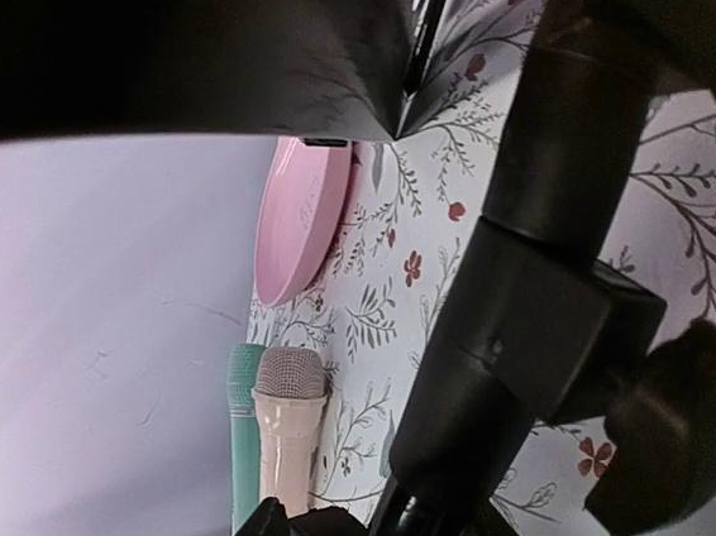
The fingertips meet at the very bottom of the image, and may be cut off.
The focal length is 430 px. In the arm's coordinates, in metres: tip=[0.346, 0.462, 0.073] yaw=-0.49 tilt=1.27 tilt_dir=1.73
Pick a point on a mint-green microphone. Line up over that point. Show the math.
Mint-green microphone: at (244, 360)
Going straight down, the gripper lands at: (545, 494)
Error right in the picture ≈ -0.297 m
Error up in the picture ≈ 0.118 m
Picture right, in the arm's axes = (cos(yaw), sin(yaw)) = (cos(-0.49), sin(-0.49)) = (0.882, -0.471)
Picture up, in the arm's axes = (-sin(yaw), cos(yaw)) = (0.471, 0.882)
Move = error right × picture right + error up × picture up = -0.297 × (0.882, -0.471) + 0.118 × (0.471, 0.882) = (-0.206, 0.244) m
New position = tip + move = (0.346, 0.462) + (-0.206, 0.244) = (0.140, 0.706) m
Distance to move = √((-0.206)² + 0.244²) = 0.319 m
Lined up before the move (within 0.02 m)? 0.319 ≥ 0.02, so no
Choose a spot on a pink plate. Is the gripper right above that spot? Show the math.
Pink plate: at (300, 177)
Going straight down, the gripper lands at: (545, 494)
Error right in the picture ≈ -0.208 m
Error up in the picture ≈ 0.272 m
Picture right, in the arm's axes = (cos(yaw), sin(yaw)) = (cos(-0.49), sin(-0.49)) = (0.882, -0.471)
Picture up, in the arm's axes = (-sin(yaw), cos(yaw)) = (0.471, 0.882)
Move = error right × picture right + error up × picture up = -0.208 × (0.882, -0.471) + 0.272 × (0.471, 0.882) = (-0.055, 0.338) m
New position = tip + move = (0.346, 0.462) + (-0.055, 0.338) = (0.291, 0.800) m
Distance to move = √((-0.055)² + 0.338²) = 0.342 m
Lined up (within 0.02 m)? 0.342 ≥ 0.02, so no
